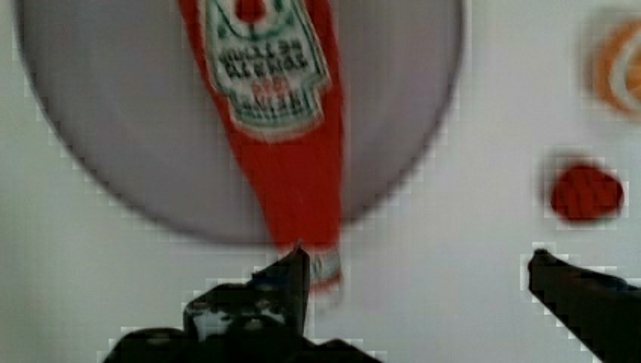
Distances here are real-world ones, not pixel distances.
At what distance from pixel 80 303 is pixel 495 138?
28.2 centimetres

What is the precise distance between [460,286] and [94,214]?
0.236 metres

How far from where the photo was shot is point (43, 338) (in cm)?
29.7

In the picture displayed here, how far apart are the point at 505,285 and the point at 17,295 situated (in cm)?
30.7

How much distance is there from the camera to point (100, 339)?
29.2 cm

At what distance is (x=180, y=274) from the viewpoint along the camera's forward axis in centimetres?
29.6

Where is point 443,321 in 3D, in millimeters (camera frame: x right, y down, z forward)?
(68, 84, 274)

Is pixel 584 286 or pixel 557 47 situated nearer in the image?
pixel 584 286

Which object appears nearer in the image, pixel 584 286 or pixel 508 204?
pixel 584 286

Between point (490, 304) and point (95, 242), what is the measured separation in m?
0.249

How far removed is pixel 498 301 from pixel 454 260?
1.31 inches

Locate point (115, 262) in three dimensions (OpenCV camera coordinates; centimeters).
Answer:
(-13.5, 5.4, 30.0)

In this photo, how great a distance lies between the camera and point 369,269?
283 mm

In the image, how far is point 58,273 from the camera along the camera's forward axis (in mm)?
303

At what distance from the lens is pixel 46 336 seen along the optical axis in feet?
0.973

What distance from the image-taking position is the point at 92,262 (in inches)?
11.88

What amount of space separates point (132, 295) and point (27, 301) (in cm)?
7.0

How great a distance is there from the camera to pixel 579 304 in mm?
139

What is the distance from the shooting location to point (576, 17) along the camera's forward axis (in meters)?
0.308

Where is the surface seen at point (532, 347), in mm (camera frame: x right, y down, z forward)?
(117, 96, 266)

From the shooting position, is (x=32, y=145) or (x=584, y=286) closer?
(x=584, y=286)
